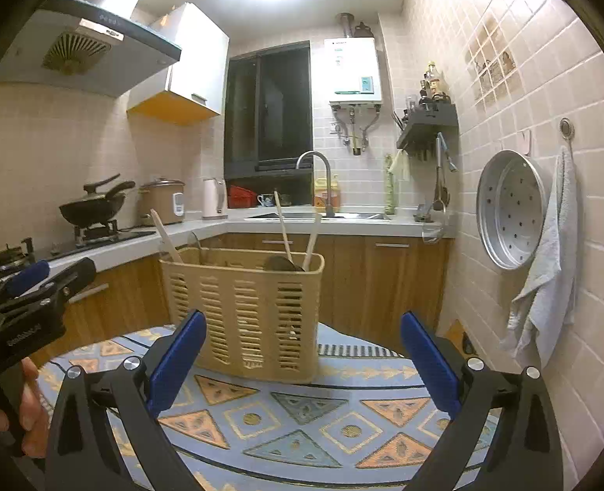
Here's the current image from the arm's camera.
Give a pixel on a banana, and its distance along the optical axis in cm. I don't see any banana in this image.
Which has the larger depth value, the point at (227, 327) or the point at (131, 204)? The more distant is the point at (131, 204).
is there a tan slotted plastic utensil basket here yes
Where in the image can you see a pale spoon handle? (166, 236)
